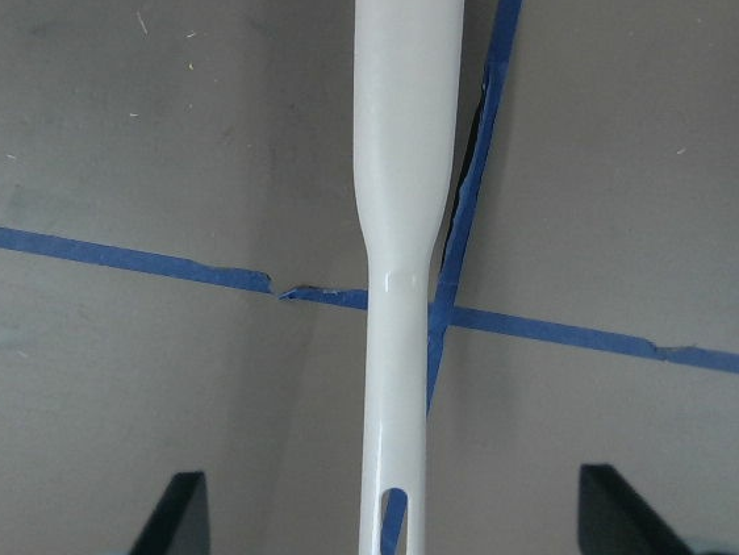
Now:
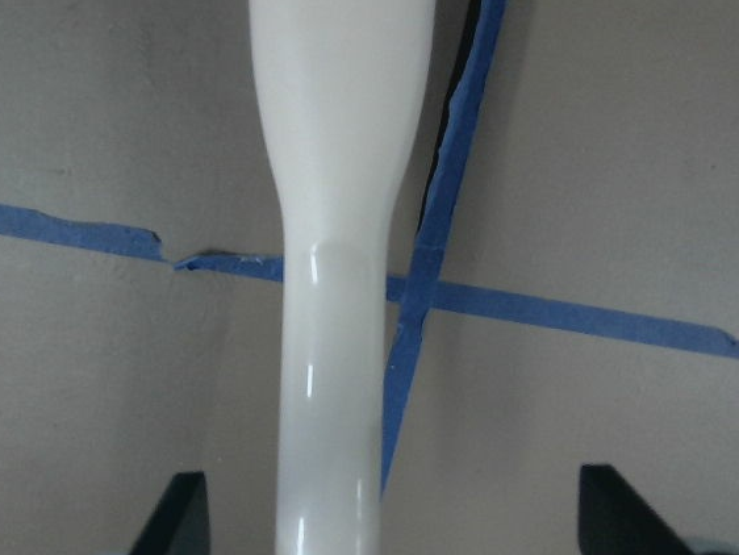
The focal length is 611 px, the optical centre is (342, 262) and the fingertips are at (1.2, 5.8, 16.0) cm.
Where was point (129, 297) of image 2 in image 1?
[246, 320]
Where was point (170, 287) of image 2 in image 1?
[274, 311]
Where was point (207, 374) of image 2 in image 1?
[295, 374]
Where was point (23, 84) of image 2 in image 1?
[191, 180]
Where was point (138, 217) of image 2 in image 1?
[257, 264]
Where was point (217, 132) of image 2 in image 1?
[312, 209]
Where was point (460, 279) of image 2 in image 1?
[468, 305]
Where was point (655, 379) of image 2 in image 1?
[604, 376]
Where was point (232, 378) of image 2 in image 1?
[312, 377]
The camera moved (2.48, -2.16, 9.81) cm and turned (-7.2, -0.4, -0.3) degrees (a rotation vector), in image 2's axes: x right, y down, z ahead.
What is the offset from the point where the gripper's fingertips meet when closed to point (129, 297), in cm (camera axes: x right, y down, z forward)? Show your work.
Match in image 1: (246, 320)
Lens distortion: small
Without the rotation = (246, 320) rotated by (7.2, 0.4, 0.3) degrees = (251, 243)
Parallax in x = 251 - 129 = 122 px
Pixels from centre = 251 - 342 = -91 px
Depth = (focal length * move right - pixels from centre * move ahead) / parallax = (611 * 2.48 - (-91) * 9.81) / 122 = (1515.28 - (-892.71)) / 122 = 2407.99 / 122 = 19.7 cm
Right of the camera = (x - centre x) * depth / focal length = (129 - 342) * 19.7 / 611 = -6.9 cm
Down from the camera = (y - centre y) * depth / focal length = (297 - 262) * 19.7 / 611 = 1.1 cm
From the fingertips = (right, down, depth) - fingertips = (-6.9, 1.1, 19.7) - (1.2, 5.8, 16.0) = (-8.1, -4.7, 3.7) cm
If I closed now, would that point be between the fingertips? no
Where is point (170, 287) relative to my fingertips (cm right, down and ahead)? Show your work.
Match in image 1: (274, 311)
Lens distortion: small
Without the rotation = (274, 311) rotated by (7.2, 0.4, 0.3) degrees = (278, 234)
Parallax in x = 278 - 170 = 108 px
Pixels from centre = 278 - 342 = -64 px
Depth = (focal length * move right - pixels from centre * move ahead) / parallax = (611 * 2.48 - (-64) * 9.81) / 108 = (1515.28 - (-627.84)) / 108 = 2143.12 / 108 = 19.8 cm
Right of the camera = (x - centre x) * depth / focal length = (170 - 342) * 19.8 / 611 = -5.6 cm
Down from the camera = (y - centre y) * depth / focal length = (287 - 262) * 19.8 / 611 = 0.8 cm
From the fingertips = (right, down, depth) - fingertips = (-5.6, 0.8, 19.8) - (1.2, 5.8, 16.0) = (-6.8, -5.0, 3.8) cm
If I closed now, would that point be between the fingertips? no
